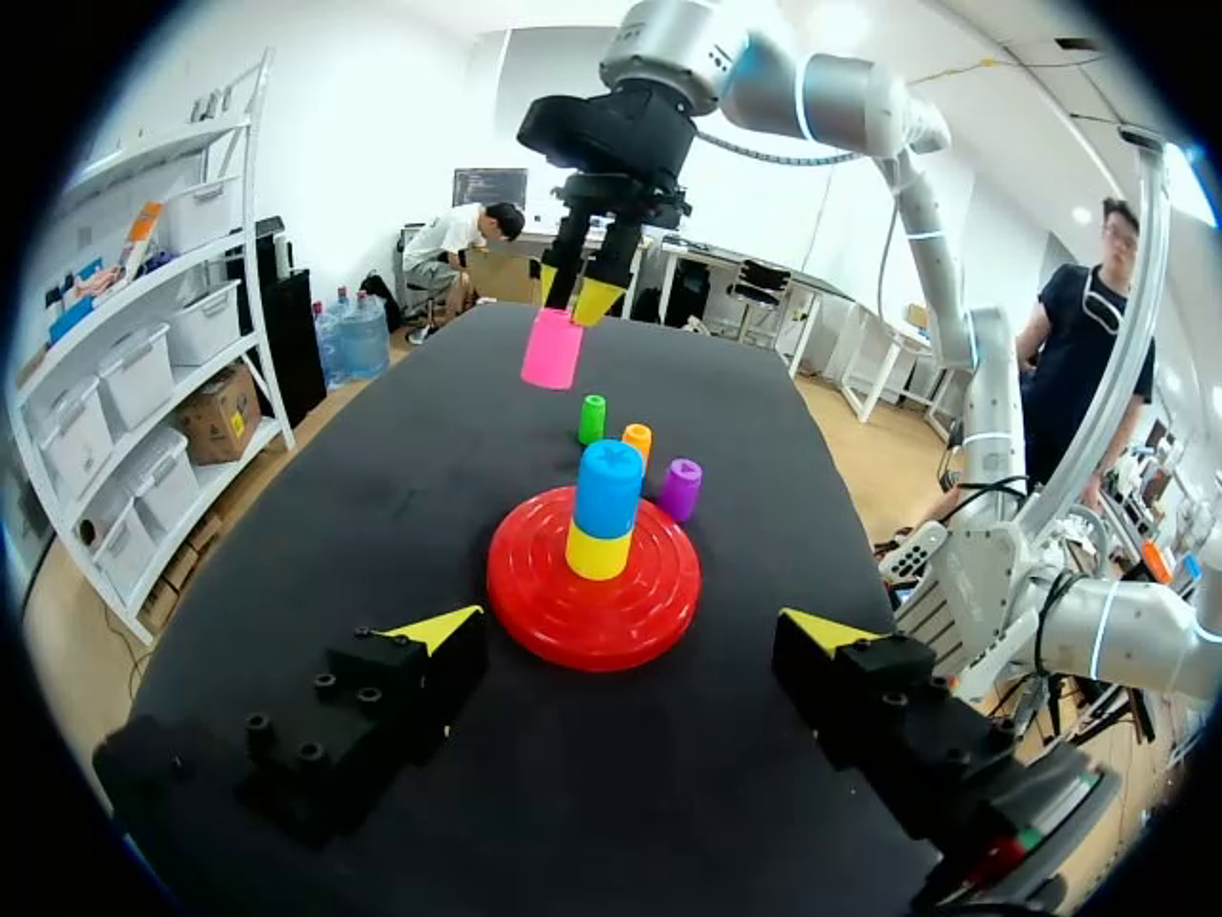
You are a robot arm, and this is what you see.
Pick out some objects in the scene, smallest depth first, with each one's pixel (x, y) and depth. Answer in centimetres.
1. red round plate: [631, 619]; 27.1 cm
2. purple cup: [680, 491]; 36.9 cm
3. orange cup: [638, 436]; 39.9 cm
4. green cup: [592, 409]; 43.9 cm
5. black office chair: [757, 285]; 220.2 cm

